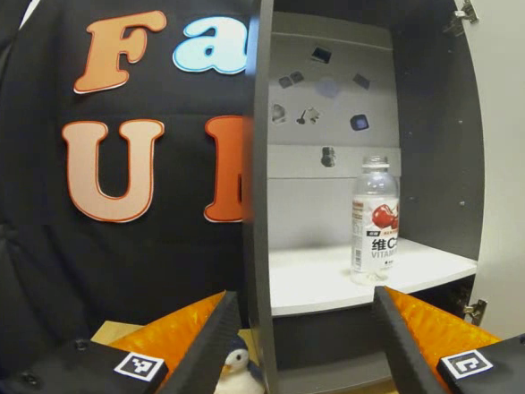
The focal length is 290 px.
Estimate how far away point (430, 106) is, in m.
0.535
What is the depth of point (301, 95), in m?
0.605
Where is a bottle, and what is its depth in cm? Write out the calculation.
Position in the image: (374, 190)
Endpoints: (352, 219), (398, 220)
Size in pixels = √((398 - 352)² + (220 - 219)²) = 46 px
Actual size ≈ 6.0 cm
Depth = focal length · actual size / size in pixels = 290 · 6.0 / 46 = 37.8 cm
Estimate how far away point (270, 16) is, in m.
0.298
